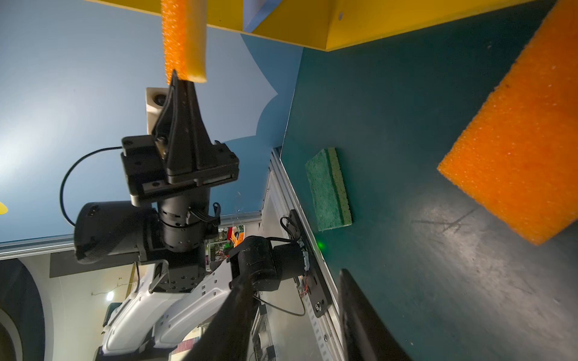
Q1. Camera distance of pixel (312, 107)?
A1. 39.5 centimetres.

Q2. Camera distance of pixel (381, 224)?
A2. 24.7 centimetres.

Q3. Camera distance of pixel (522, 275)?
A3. 13.7 centimetres.

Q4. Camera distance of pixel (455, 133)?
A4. 17.1 centimetres.

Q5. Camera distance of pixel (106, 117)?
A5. 44.8 centimetres.

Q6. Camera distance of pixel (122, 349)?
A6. 33.8 centimetres.

